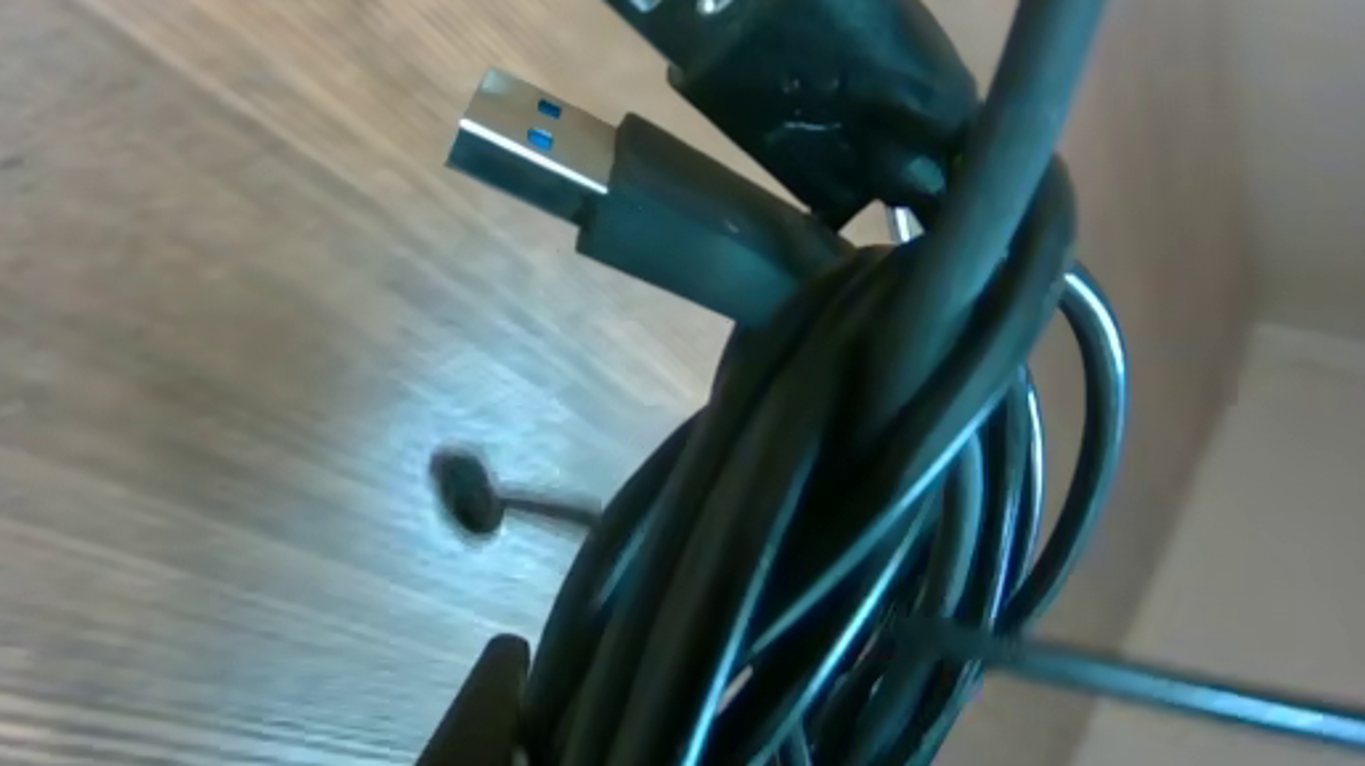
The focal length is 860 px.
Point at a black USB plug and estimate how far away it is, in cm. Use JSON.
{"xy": [679, 223], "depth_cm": 9.0}
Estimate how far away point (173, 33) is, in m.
0.161
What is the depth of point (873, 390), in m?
0.075
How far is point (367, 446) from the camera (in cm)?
21.0
